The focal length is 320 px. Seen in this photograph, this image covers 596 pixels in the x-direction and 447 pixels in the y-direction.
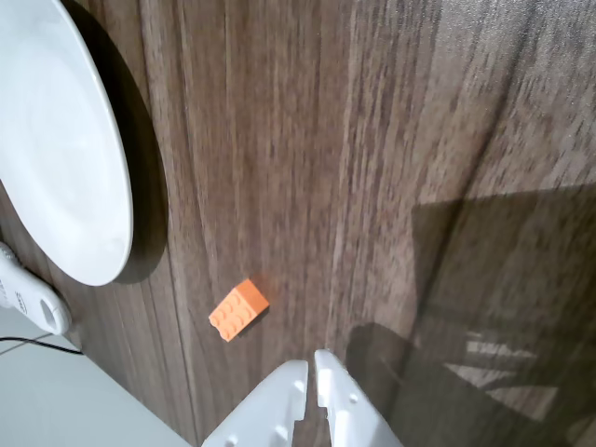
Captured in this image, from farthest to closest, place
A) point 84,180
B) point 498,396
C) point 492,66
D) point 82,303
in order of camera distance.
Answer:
point 82,303
point 84,180
point 498,396
point 492,66

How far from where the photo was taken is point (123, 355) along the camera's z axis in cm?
25.9

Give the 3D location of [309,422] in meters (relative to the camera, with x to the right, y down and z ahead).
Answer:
(0.018, 0.085, 0.154)

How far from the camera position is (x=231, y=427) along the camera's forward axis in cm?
7.1

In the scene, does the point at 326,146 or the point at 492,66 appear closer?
the point at 492,66

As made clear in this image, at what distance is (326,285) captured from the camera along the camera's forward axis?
0.402 feet

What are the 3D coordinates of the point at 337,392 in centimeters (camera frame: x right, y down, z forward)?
(1.7, 3.8, 8.2)

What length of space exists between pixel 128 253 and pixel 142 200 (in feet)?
0.109

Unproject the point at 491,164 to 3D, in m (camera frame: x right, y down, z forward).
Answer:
(0.054, -0.020, 0.081)

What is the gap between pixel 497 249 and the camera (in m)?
0.086

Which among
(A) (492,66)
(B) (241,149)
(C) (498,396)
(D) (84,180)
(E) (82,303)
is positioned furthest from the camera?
(E) (82,303)

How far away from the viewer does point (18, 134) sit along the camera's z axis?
0.699ft

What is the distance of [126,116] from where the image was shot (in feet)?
0.526

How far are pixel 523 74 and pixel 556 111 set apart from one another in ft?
0.035

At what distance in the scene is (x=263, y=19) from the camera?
0.339 ft

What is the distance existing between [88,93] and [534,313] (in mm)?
194

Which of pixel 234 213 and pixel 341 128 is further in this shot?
pixel 234 213

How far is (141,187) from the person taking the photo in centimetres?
17.2

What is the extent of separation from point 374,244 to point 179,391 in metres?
0.186

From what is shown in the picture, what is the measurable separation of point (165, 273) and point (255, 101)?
0.369 feet

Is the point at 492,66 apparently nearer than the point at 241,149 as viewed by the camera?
Yes

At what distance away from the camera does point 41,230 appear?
21.9cm
